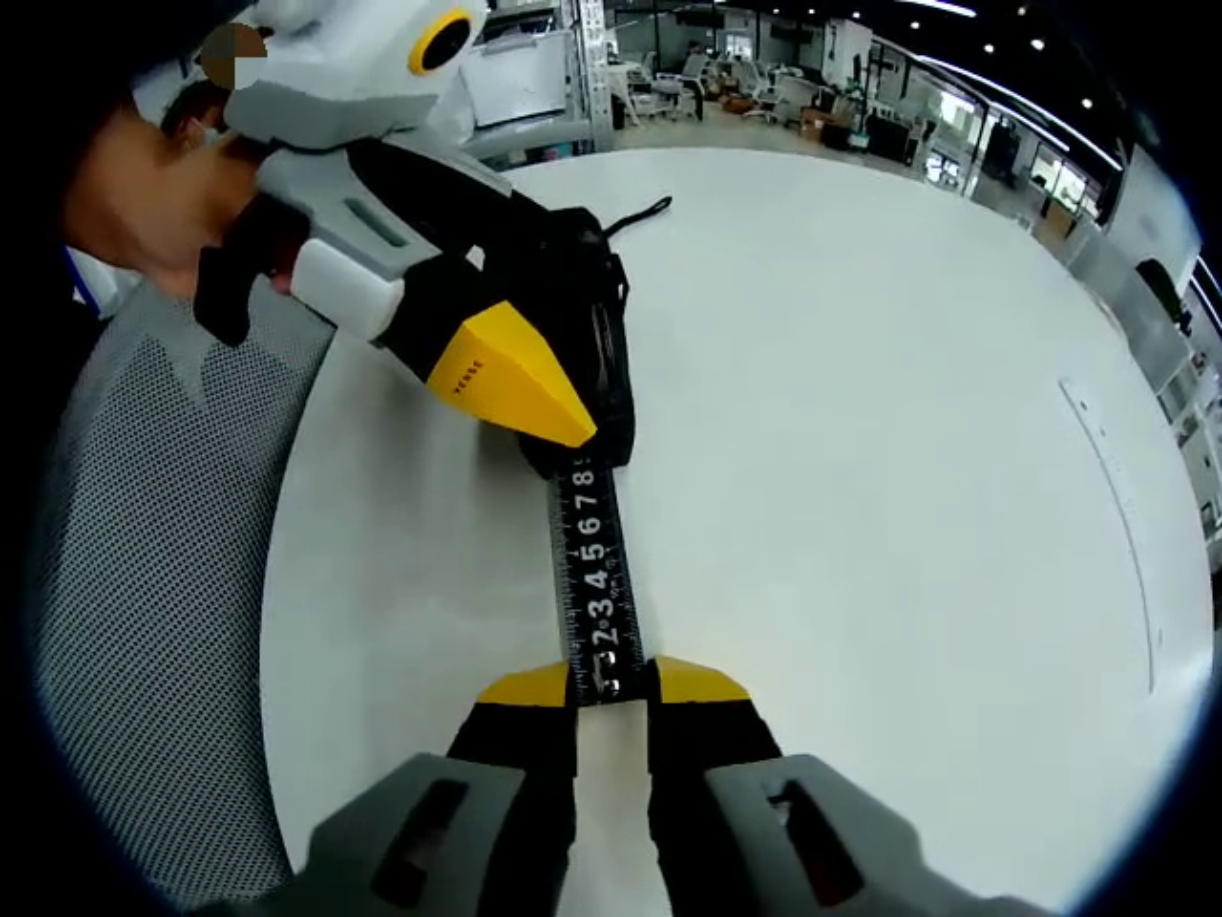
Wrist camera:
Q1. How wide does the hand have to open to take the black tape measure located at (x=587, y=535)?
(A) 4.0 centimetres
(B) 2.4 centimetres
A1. B

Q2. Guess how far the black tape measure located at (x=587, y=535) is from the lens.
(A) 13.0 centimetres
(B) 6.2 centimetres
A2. A

